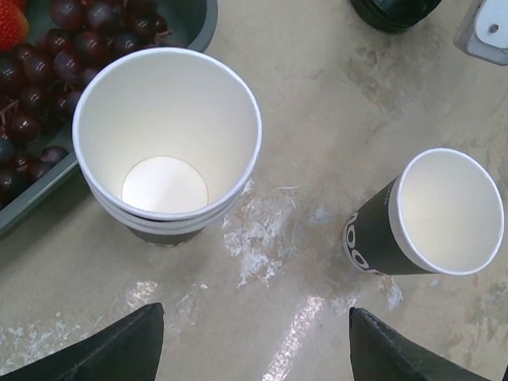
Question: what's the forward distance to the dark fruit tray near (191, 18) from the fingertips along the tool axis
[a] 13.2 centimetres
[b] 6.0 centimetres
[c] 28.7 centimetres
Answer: c

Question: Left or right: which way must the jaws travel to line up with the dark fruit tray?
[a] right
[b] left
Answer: b

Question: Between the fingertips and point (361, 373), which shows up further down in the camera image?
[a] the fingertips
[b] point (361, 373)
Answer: b

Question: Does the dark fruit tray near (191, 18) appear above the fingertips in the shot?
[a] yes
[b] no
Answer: a

